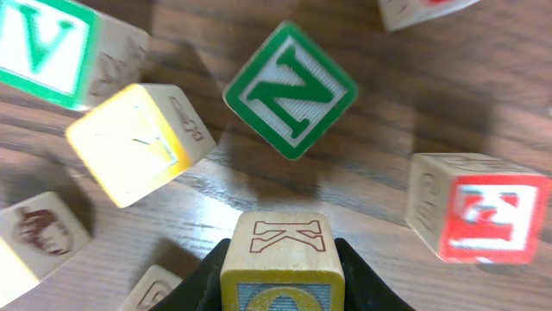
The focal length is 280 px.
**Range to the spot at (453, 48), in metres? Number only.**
0.105

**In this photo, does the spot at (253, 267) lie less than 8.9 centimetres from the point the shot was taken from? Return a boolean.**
True

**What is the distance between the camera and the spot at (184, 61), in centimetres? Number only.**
11.0

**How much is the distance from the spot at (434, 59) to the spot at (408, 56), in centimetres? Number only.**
1.0

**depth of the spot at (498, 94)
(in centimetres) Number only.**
10.8

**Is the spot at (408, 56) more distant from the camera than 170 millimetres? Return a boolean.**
False

